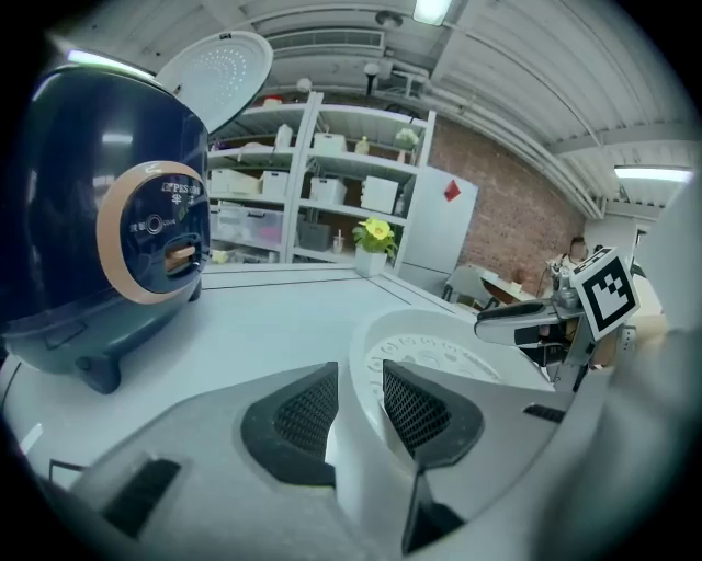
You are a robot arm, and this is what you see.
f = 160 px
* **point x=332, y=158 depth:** 1.161 m
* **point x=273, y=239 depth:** 1.332 m
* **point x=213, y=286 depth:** 0.230 m
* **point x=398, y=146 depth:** 1.461 m
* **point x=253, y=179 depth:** 1.193 m
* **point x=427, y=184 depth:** 1.196 m
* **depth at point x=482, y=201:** 1.713 m
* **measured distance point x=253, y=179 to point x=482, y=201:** 2.567 m
